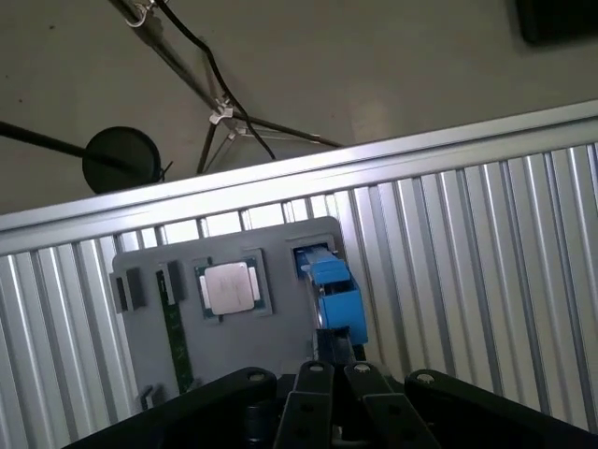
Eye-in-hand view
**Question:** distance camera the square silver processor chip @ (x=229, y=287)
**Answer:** 32.2 cm

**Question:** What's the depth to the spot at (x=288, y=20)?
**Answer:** 113.9 cm

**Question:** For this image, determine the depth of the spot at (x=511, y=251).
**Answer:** 33.9 cm

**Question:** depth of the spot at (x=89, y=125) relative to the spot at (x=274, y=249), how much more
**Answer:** 79.3 cm

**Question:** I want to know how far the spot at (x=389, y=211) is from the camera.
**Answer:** 34.2 cm

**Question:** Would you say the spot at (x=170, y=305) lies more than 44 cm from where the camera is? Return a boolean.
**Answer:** False

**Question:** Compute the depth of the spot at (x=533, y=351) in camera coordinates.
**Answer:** 33.8 cm

